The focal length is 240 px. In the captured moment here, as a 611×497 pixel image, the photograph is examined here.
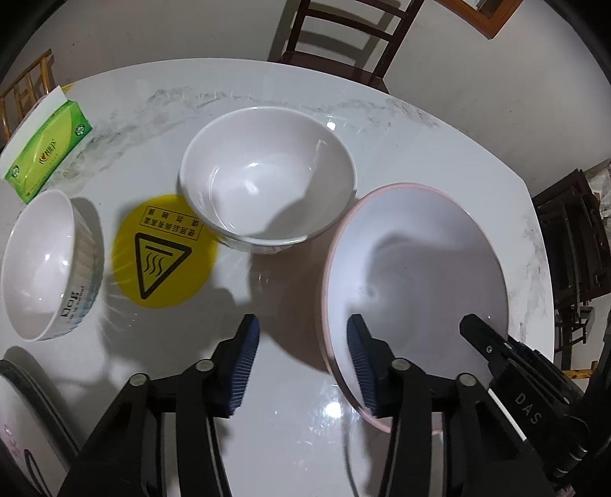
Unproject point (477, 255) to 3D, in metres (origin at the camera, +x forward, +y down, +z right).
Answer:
(0.146, -0.003, 0.134)

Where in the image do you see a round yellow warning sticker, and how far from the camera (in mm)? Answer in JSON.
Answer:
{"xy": [164, 252], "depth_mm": 162}

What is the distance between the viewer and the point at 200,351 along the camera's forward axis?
0.487 ft

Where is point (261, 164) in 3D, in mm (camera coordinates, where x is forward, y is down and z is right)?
(195, -85, -38)

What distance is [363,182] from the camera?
226 mm

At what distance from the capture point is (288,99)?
245 millimetres

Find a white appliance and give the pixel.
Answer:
(15, 421)

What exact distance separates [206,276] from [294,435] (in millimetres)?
140

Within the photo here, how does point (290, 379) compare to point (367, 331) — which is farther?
point (290, 379)

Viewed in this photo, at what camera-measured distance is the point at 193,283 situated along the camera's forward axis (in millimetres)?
161

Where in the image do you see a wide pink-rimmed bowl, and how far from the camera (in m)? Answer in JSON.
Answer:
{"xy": [420, 275], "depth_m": 0.182}

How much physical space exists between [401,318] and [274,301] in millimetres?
107

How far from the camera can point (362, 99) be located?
0.281m

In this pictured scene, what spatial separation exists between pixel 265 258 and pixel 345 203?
76 mm

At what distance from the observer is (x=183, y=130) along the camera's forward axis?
199 mm

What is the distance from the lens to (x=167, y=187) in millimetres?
178

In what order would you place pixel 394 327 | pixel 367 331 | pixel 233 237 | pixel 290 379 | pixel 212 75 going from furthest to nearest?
pixel 212 75, pixel 394 327, pixel 290 379, pixel 233 237, pixel 367 331

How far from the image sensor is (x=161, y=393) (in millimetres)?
61

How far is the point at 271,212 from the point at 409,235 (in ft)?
0.370

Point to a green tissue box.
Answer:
(46,149)

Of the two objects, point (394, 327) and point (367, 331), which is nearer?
point (367, 331)

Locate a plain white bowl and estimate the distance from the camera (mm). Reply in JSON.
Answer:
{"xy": [267, 180], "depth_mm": 201}
